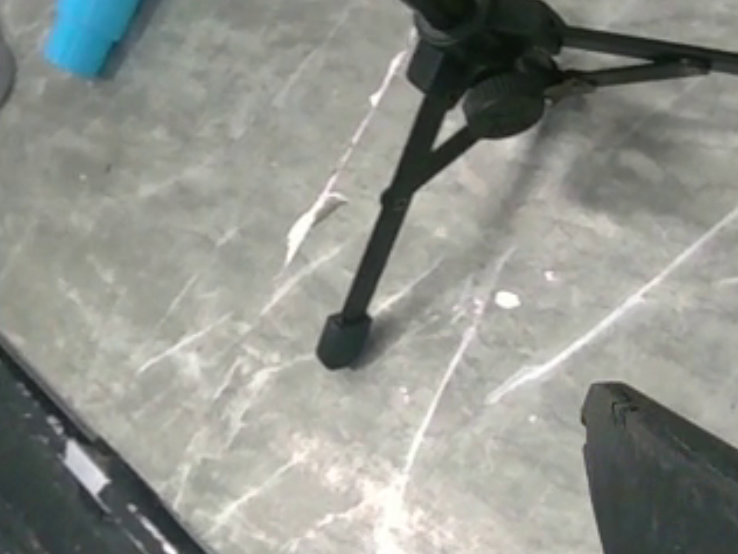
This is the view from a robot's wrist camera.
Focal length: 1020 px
Is the surface at (43, 45) nearer to the camera than the surface at (145, 379), or the other way round? surface at (145, 379)
If I'm looking through this camera, how far away is the surface at (540, 396)? (in millimeters) Roughly is fine. Just the number. 311
What's the depth to the surface at (659, 372)? (in millimeters) Roughly is fine. Just the number. 293
Give an estimate of the distance between the surface at (209, 220) and the surface at (145, 379). (in millimeters) Roughly is fine. Just the number. 68
Please tell me the depth of the surface at (131, 188) as seen from the camera. (in millimeters) Roughly is fine. Just the number. 425
Need depth of the surface at (136, 375) from the camera. (in millimeters) Roughly is fine. Just the number. 403
what is distance of the surface at (209, 220) to the camera
(in millimeters) Roughly is fine. Just the number. 398
